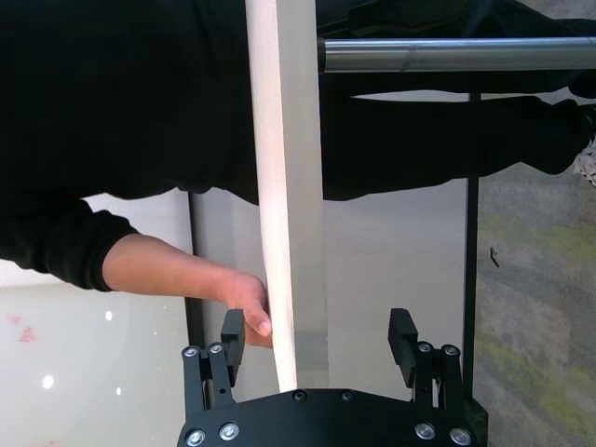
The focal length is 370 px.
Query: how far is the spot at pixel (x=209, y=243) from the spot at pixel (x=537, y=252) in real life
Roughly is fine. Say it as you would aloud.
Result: Thirty-nine inches
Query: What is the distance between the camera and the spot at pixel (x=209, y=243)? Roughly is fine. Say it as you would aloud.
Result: Forty-seven inches
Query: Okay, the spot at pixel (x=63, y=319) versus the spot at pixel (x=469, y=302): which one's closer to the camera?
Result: The spot at pixel (x=63, y=319)
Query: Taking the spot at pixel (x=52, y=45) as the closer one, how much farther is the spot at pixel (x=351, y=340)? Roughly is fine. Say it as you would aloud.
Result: Thirty-five inches
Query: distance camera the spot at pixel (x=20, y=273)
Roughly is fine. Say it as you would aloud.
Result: Forty-five inches
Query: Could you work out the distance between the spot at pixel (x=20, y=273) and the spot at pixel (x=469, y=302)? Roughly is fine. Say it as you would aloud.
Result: Sixty-one inches
